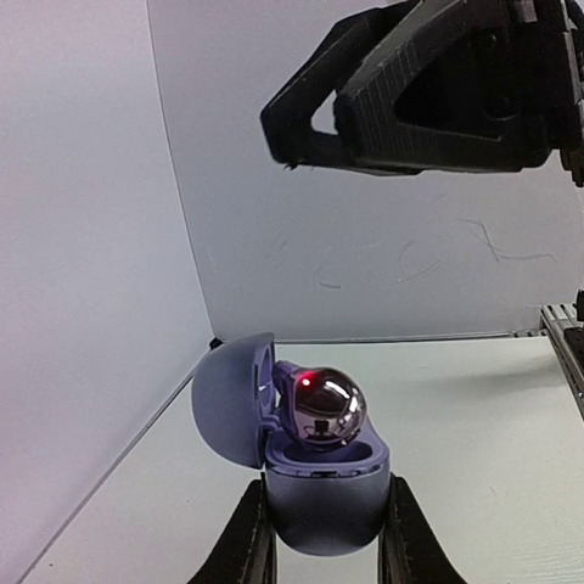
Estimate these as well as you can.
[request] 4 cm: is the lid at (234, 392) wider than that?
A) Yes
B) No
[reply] B
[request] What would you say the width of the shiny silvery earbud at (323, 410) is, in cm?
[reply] 1.7 cm
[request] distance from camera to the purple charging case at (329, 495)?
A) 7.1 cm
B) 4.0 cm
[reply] A
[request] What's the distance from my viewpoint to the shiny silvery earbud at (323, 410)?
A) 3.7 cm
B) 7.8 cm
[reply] B
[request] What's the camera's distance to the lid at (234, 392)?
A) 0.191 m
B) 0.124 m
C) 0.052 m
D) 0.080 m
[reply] D
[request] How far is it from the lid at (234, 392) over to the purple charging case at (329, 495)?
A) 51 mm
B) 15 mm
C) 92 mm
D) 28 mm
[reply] D
